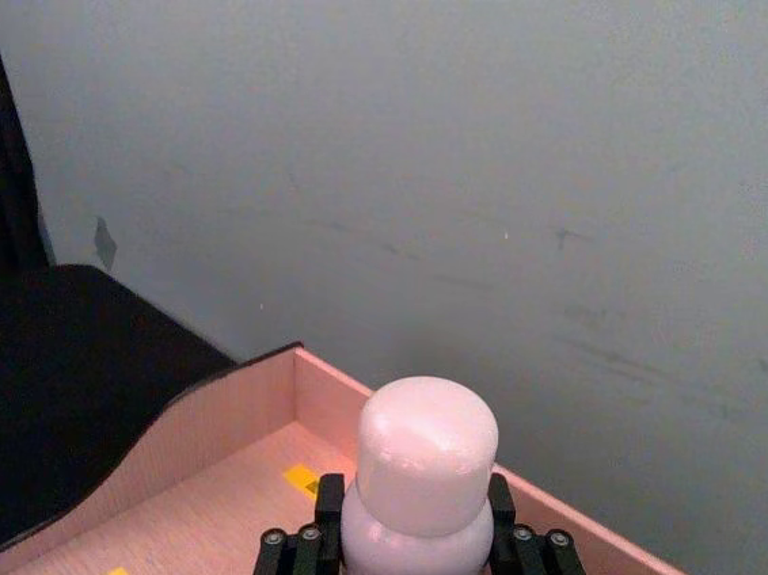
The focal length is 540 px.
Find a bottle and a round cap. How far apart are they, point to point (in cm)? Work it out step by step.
Bottle: at (415, 507), depth ≈ 12.2 cm
Round cap: at (428, 434), depth ≈ 12.0 cm
Difference across the image ≈ 1.7 cm
Depth difference = 12.2 - 12.0 = 0.2 cm
Total distance = √(difference across the image² + depth difference²) = √(1.7² + 0.2²) = 1.7 cm
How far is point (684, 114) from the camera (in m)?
0.231
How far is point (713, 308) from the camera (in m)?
0.248
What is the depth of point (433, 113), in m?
0.314
